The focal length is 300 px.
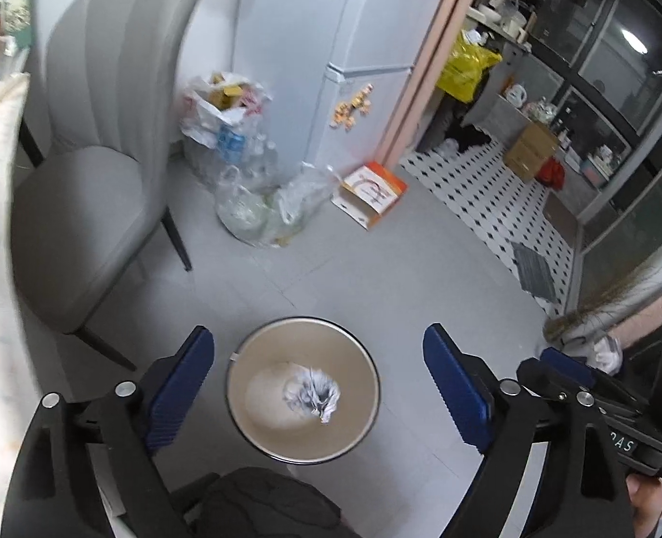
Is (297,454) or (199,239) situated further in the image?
(199,239)

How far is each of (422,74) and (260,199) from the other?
0.774m

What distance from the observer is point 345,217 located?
1189 mm

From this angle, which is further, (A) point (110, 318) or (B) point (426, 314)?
(B) point (426, 314)

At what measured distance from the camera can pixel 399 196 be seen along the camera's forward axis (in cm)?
119.1

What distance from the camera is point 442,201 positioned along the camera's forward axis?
4.695 feet

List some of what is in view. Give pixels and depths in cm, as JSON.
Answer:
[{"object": "white fridge", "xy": [317, 38], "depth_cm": 64.1}, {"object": "crumpled white paper ball", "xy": [311, 391], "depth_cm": 61.8}, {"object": "round beige trash bin", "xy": [250, 363], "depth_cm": 47.4}, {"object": "orange box", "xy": [370, 193], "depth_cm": 114.0}, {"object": "grey chair", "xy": [90, 170], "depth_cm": 48.3}]

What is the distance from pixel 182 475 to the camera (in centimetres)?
59.2

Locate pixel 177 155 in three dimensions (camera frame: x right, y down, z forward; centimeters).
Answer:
(-69.0, -50.3, 113.5)

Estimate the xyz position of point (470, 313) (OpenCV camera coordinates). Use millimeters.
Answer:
(571, 189, 1112)

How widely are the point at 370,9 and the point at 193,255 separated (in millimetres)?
929

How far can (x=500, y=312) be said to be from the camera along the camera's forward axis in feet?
3.793

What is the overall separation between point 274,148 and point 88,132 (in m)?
0.664

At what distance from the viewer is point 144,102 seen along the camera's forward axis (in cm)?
37.0

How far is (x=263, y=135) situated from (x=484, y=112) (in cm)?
207.5

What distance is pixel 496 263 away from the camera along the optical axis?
1310 mm

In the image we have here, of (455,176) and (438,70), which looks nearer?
(438,70)

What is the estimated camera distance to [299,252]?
41.38 inches
